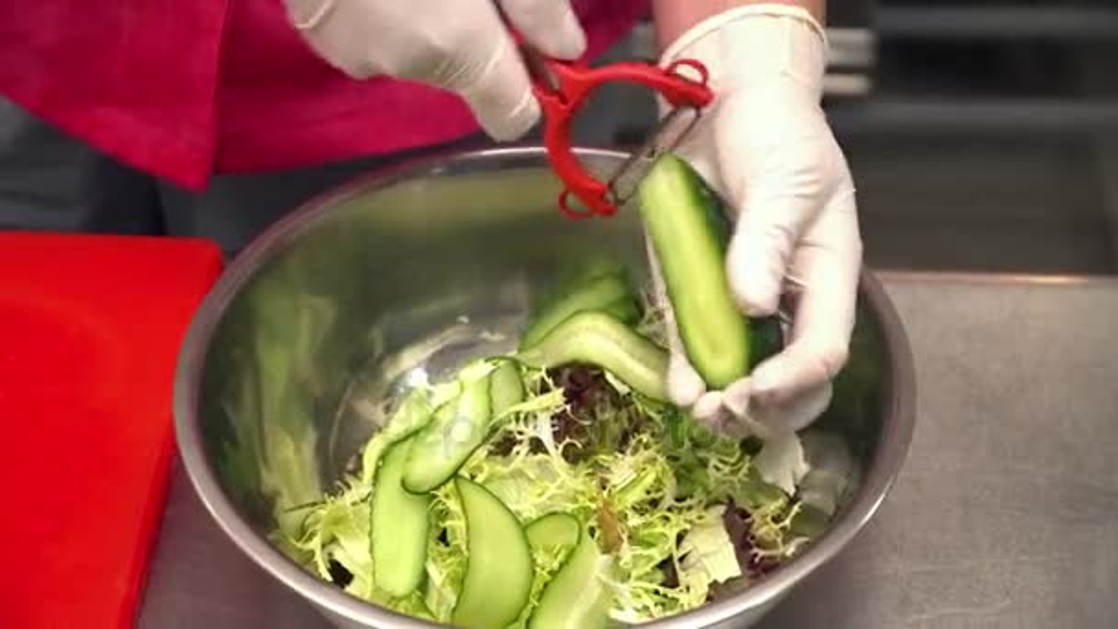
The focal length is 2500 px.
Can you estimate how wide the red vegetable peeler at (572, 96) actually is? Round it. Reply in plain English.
The real width of the red vegetable peeler at (572, 96) is roughly 8 centimeters.

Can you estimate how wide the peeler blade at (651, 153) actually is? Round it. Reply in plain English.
The real width of the peeler blade at (651, 153) is roughly 1 centimeter.

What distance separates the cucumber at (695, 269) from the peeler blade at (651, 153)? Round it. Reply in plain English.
The cucumber at (695, 269) and the peeler blade at (651, 153) are 8 centimeters apart.

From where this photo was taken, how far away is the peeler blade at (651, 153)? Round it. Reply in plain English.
Measured from the camera, the peeler blade at (651, 153) is 112 centimeters away.

